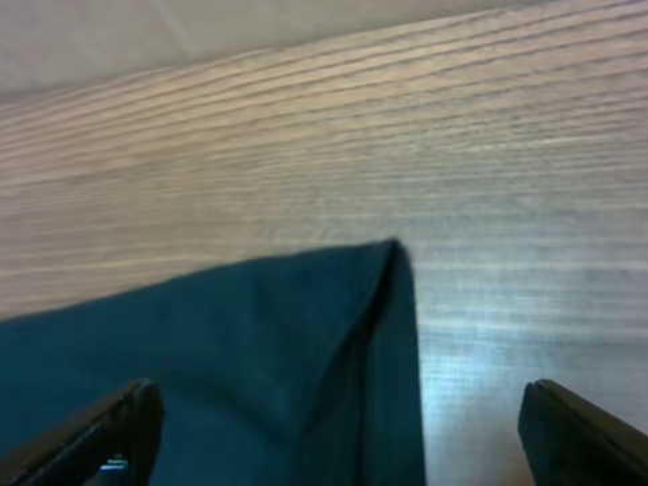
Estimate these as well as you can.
What lateral correction lines the TCP up with the dark fabric seen at (x=270, y=339)? Give it in centimetres. No need to be exact. Format: JSON Positive means right. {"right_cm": -3}
Depth of the dark fabric seen at (x=270, y=339) from the viewer? Give it in centimetres. No need to be exact. Format: JSON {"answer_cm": 19}
